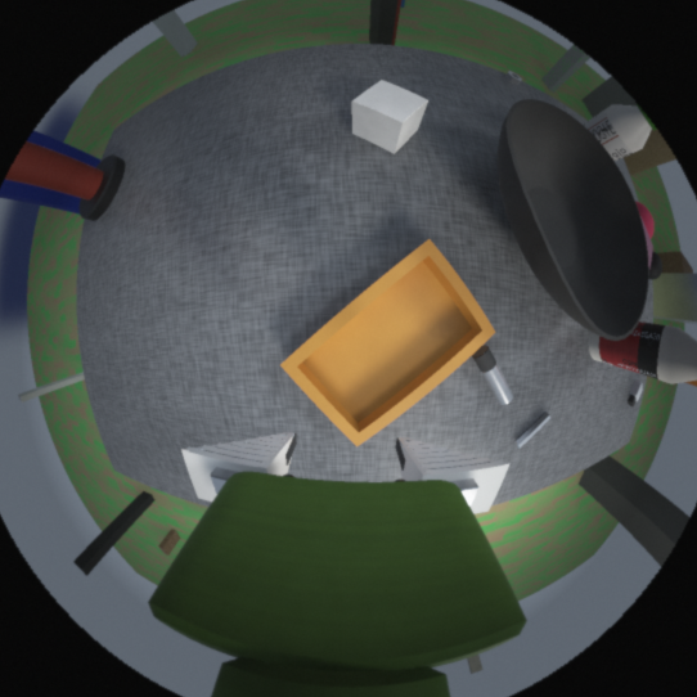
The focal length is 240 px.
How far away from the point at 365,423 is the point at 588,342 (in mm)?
245

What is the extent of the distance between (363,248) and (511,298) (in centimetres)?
12.2

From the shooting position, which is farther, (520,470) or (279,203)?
(520,470)

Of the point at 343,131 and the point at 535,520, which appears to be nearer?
the point at 343,131

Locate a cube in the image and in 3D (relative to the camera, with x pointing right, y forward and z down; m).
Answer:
(387, 115), at (0.026, 0.099, -0.151)

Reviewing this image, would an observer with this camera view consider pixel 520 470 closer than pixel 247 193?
No

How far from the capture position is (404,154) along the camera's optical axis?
0.14 metres

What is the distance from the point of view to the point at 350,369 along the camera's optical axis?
16.3 cm

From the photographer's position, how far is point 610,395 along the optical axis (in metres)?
0.17

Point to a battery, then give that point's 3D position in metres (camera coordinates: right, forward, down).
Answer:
[493, 374], at (0.105, 0.150, 0.019)

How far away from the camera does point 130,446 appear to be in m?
0.19

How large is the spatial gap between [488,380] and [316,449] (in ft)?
0.47

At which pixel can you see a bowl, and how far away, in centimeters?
(569, 221), 13.6 centimeters

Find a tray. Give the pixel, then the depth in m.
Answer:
[391, 345], 0.159 m

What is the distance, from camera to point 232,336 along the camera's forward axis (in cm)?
16.4

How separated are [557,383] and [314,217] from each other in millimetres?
258

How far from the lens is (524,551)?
3.803 feet

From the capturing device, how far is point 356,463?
0.18 meters

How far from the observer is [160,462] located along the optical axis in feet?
0.62

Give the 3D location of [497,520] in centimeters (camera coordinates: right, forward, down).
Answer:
(98.4, 106.0, 112.6)

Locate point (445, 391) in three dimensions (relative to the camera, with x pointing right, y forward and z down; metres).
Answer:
(0.073, 0.167, 0.032)
